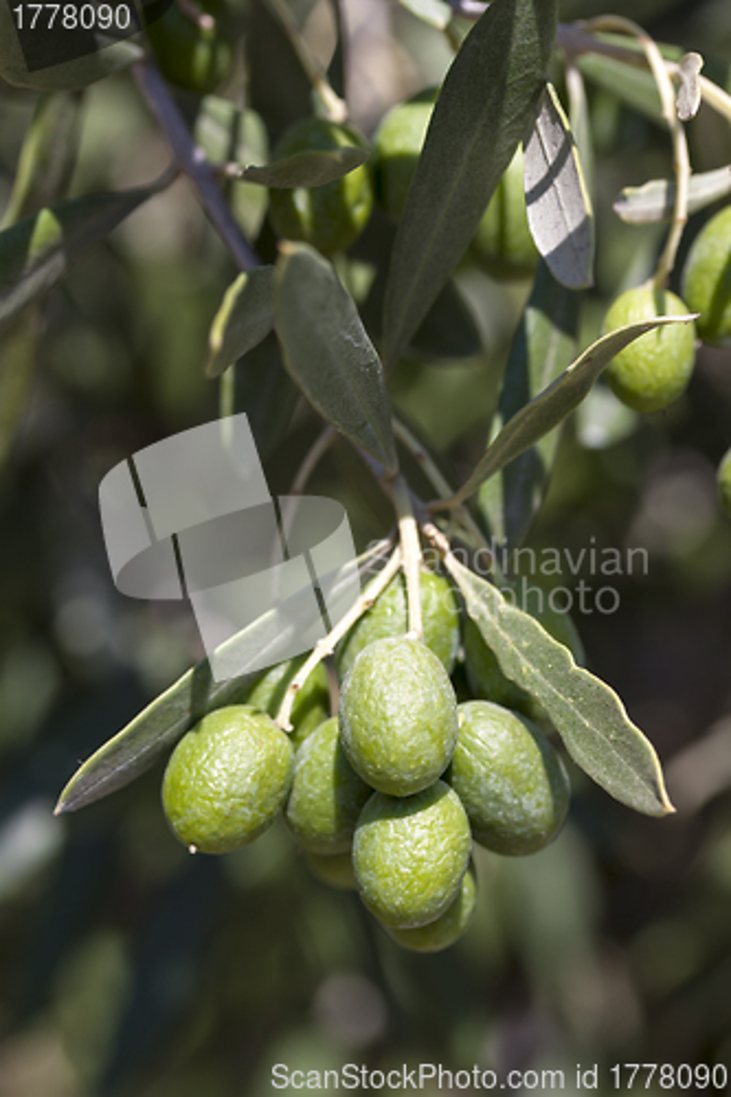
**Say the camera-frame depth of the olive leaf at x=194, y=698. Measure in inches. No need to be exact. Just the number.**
7

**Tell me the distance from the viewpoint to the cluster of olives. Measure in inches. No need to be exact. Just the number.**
6

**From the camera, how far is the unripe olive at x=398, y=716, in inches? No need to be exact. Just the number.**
6

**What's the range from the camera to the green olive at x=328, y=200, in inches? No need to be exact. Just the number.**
8

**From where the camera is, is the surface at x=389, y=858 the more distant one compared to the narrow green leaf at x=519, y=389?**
no

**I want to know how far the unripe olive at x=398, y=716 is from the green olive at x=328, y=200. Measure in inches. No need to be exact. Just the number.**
4

